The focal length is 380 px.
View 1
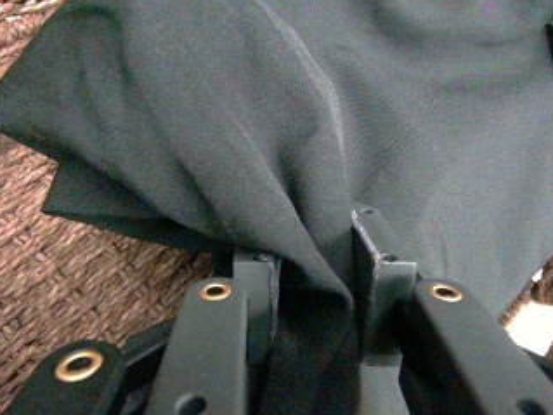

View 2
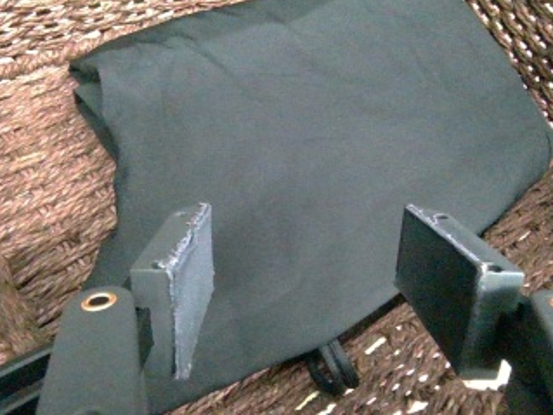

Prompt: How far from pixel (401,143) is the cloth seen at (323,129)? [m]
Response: Best guess: 0.049 m.

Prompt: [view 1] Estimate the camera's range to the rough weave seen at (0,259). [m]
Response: Its depth is about 0.164 m.

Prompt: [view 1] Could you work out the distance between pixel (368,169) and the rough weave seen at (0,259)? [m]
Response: It's about 0.161 m.

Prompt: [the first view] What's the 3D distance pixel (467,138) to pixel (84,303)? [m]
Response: Somewhere around 0.182 m.

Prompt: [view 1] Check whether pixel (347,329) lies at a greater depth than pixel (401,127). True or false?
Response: False.

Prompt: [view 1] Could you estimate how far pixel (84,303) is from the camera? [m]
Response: I'd say 0.172 m.

